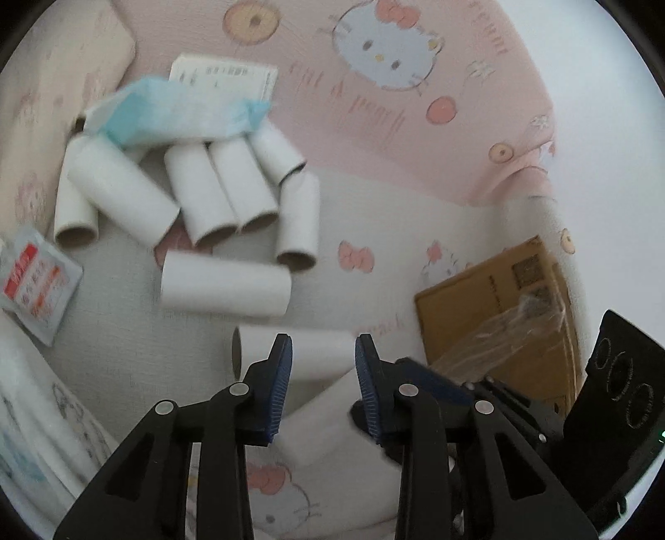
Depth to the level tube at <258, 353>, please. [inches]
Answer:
6.6in.
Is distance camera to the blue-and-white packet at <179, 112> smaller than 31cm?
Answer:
Yep.
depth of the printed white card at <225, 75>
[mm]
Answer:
215mm.
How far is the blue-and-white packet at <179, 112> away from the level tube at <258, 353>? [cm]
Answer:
19.1cm.
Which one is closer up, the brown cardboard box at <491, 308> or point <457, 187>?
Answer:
The brown cardboard box at <491, 308>.
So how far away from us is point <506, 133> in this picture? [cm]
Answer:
40.9cm.
